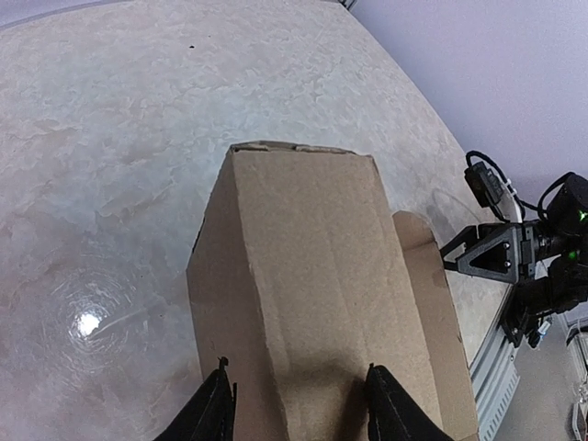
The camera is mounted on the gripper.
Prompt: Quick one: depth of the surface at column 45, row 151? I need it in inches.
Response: It's about 9.3 inches away.

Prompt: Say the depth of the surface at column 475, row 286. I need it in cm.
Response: 44.5 centimetres or so.

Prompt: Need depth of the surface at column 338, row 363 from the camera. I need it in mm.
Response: 96 millimetres or so.

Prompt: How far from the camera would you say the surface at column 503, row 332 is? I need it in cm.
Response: About 44.1 centimetres from the camera.

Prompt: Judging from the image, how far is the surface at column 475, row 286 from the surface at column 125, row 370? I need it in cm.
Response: Around 47.5 centimetres, point to point.

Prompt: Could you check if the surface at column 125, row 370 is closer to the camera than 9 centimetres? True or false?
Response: false

